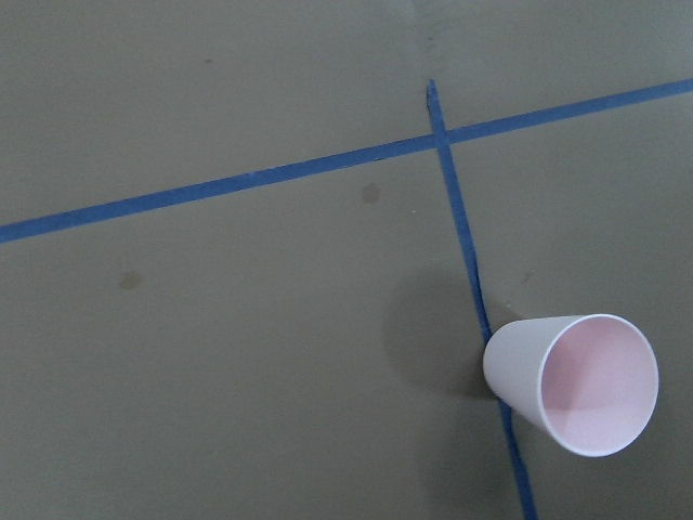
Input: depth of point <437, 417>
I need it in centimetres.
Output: 31.9 cm
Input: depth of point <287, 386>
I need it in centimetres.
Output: 30.2 cm
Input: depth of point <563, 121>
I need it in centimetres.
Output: 34.0 cm
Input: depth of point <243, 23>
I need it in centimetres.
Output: 30.1 cm
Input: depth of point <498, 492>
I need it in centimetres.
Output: 32.6 cm
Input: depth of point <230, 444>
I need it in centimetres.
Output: 29.4 cm
